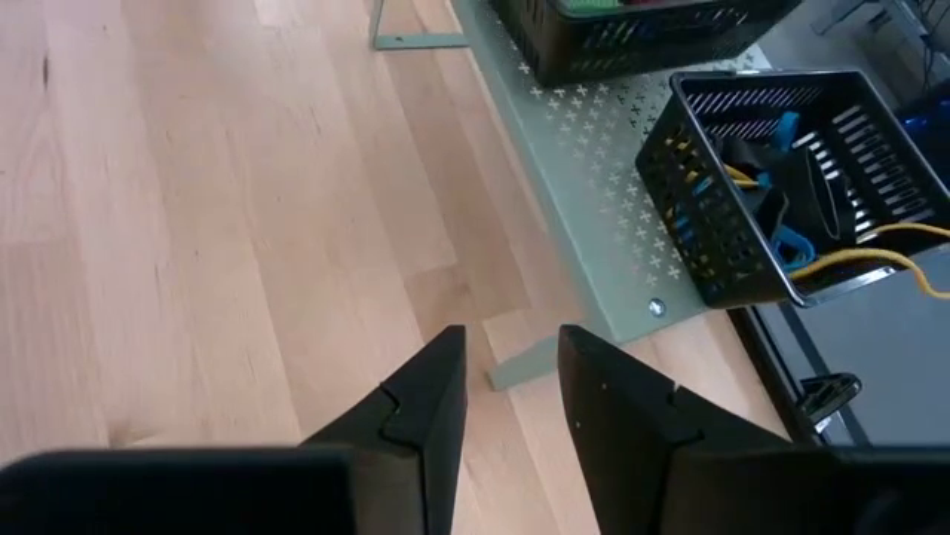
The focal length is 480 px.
move to the black basket near (x=731, y=104) in tool frame:
0.12m right, 0.05m up and 0.16m forward.
